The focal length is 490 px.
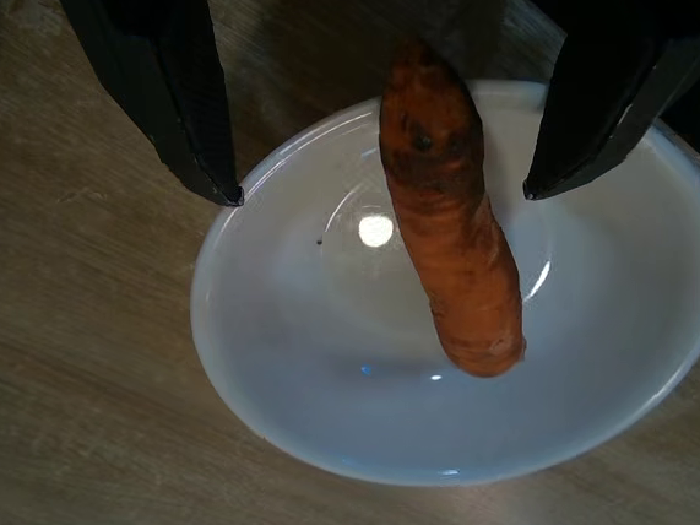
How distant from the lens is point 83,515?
1.040 ft

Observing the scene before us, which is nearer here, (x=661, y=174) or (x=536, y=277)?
(x=661, y=174)

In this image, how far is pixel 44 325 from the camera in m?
0.214

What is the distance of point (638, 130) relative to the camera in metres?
0.078

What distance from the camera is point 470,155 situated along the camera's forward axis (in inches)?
3.90

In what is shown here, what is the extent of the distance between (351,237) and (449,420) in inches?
3.37

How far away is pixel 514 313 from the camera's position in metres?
0.148

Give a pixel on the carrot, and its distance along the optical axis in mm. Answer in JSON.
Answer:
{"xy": [452, 239], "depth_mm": 119}

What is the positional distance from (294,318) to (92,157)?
91mm

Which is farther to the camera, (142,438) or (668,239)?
(142,438)

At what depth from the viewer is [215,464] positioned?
0.914 ft

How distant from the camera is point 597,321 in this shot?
0.582ft

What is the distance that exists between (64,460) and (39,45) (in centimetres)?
23.4

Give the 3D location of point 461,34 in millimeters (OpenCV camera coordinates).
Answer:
(33, -67, 144)

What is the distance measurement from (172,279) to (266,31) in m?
0.104

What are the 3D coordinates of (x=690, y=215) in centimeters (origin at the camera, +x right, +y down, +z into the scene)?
(8.9, -1.2, 12.7)

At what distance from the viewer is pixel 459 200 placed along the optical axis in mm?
108

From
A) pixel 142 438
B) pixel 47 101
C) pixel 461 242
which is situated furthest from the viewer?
pixel 142 438
